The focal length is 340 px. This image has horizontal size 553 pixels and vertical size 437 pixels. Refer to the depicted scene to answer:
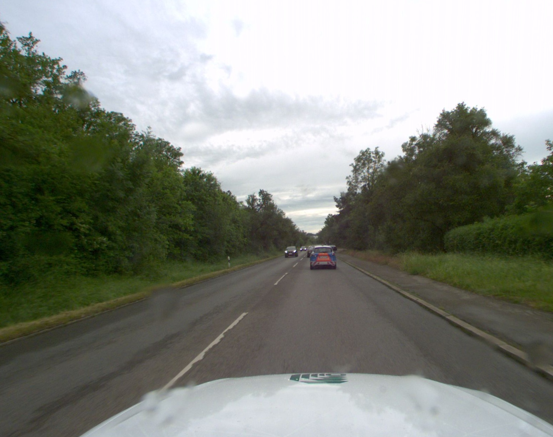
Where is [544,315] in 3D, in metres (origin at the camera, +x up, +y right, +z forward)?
(-1.78, 5.01, 5.79)

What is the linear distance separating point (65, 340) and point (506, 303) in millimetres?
9139

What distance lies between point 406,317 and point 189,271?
1682cm

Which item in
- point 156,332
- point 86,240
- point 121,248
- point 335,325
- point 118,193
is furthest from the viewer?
point 121,248

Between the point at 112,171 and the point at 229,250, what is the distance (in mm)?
23904

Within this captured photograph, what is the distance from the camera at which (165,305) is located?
1067 centimetres

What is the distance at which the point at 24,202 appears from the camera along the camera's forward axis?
13.4m

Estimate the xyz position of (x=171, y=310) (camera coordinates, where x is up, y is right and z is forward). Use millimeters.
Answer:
(-2474, -2759, 9431)

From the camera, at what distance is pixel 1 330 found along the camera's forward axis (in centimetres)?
834

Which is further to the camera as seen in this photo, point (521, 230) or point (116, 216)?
point (116, 216)

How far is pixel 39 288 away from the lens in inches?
481

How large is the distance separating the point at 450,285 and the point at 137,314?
30.7 feet

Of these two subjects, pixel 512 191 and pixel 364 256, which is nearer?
pixel 512 191

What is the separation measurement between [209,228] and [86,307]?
21.9 m

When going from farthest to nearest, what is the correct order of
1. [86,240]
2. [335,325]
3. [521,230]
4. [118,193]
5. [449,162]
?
[449,162] → [118,193] → [86,240] → [521,230] → [335,325]

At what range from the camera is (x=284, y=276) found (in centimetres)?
1714

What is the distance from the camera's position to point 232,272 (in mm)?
24351

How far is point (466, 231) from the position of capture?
56.2 feet

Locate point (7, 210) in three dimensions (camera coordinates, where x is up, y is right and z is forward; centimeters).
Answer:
(21, -918, 1304)

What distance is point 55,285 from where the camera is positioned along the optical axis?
1287 centimetres

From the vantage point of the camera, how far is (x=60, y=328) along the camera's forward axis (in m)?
8.32

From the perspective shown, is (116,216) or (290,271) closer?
(116,216)

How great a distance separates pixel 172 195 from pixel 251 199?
91.9 ft
